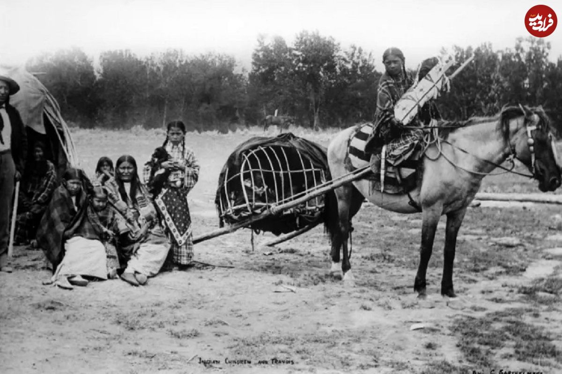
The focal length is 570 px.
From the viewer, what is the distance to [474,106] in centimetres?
696

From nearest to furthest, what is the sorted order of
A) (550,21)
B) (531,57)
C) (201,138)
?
(550,21) < (531,57) < (201,138)

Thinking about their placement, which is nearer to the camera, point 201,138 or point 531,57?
point 531,57

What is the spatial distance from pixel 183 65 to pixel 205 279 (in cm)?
278

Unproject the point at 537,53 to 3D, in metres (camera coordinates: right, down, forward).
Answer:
(2.69, -1.41, 6.02)

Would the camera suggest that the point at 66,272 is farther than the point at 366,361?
Yes

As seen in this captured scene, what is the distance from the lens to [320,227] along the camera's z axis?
29.7ft

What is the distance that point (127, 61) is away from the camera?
651 centimetres

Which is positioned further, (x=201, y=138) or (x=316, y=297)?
(x=201, y=138)

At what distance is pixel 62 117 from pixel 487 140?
5.09 metres

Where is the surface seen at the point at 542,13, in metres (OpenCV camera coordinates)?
(2.34, -1.55, 5.12)

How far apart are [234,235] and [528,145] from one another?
4575 mm

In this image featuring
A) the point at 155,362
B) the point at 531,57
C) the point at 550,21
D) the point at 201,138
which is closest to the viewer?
the point at 155,362

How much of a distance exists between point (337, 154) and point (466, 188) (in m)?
1.56

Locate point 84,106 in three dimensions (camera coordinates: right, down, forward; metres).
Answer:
(-2.51, -1.02, 7.31)

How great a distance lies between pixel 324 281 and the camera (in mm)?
5914

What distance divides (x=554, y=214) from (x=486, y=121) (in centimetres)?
526

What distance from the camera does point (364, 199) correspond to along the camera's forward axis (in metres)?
6.73

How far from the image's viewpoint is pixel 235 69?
6.89 m

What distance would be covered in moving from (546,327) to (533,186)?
7.64 meters

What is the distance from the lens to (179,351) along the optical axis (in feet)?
12.9

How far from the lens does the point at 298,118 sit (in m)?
7.50

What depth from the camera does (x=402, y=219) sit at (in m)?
9.68
